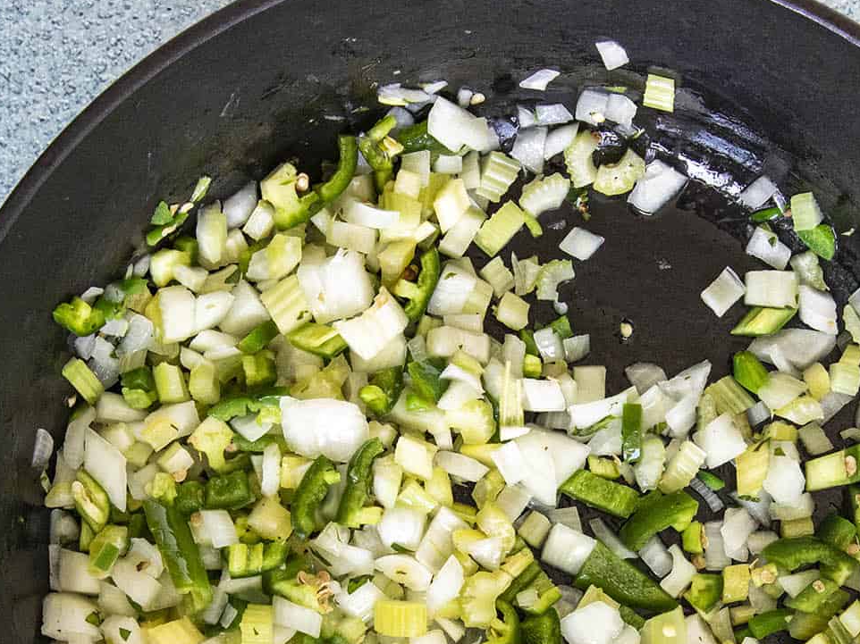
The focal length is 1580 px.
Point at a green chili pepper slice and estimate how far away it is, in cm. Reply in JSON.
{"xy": [179, 552], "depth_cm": 41.9}
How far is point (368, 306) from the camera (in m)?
0.427
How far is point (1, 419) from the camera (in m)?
0.411
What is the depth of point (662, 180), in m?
0.457
